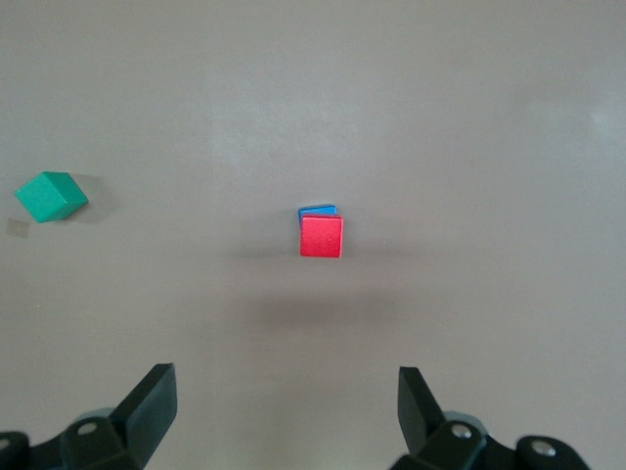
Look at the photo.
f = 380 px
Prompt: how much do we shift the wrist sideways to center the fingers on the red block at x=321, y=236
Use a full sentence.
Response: The side offset from the fingertips to the red block at x=321, y=236 works out to 0.8 inches to the right.

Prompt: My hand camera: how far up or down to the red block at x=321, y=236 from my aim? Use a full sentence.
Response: According to the wrist camera, the red block at x=321, y=236 sits relative to the claw's center line at 1.0 inches up.

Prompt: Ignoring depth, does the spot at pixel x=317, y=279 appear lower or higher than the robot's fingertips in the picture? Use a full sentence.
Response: The spot at pixel x=317, y=279 is higher in the picture.

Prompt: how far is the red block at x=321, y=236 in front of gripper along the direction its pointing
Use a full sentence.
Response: In the pointing direction, the distance still to close between the jaws and the red block at x=321, y=236 is 11.4 inches.

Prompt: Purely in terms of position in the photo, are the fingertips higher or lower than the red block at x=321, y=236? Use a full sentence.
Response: In the photo, the fingertips appear lower than the red block at x=321, y=236.

